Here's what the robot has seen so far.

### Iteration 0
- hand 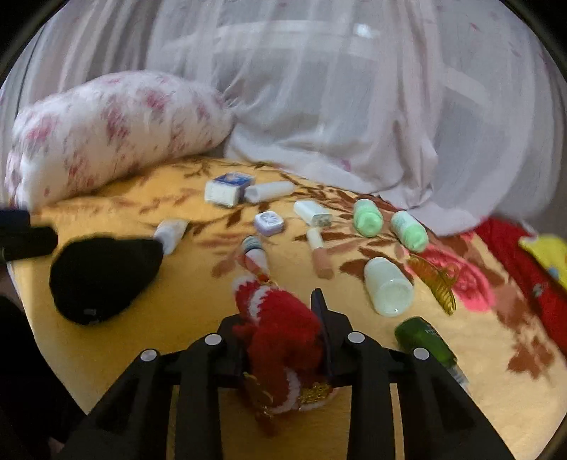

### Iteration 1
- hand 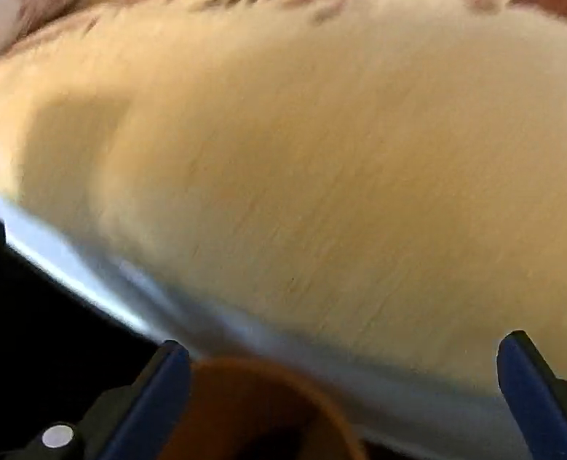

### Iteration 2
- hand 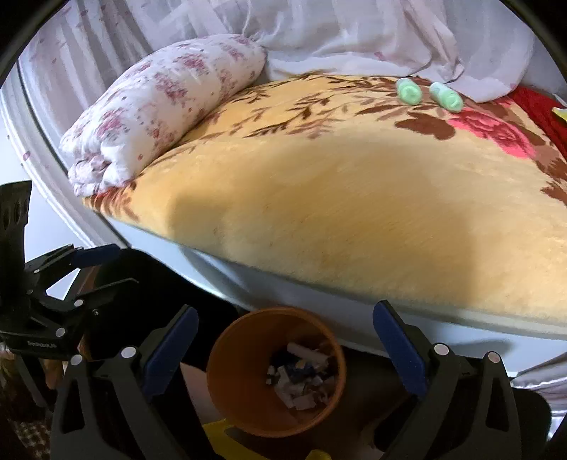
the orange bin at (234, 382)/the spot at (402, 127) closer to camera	The spot at (402, 127)
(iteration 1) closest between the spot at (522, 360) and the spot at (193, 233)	The spot at (522, 360)
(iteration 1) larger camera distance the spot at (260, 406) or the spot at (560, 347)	The spot at (260, 406)
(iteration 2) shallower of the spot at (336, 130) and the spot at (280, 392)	The spot at (336, 130)
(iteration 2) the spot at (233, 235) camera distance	198 millimetres
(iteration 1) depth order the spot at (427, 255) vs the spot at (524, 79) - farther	The spot at (524, 79)
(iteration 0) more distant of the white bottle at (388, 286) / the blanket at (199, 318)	The white bottle
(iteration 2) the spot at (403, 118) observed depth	271 millimetres
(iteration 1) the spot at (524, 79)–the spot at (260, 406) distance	433 millimetres
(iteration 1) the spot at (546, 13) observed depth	240 millimetres
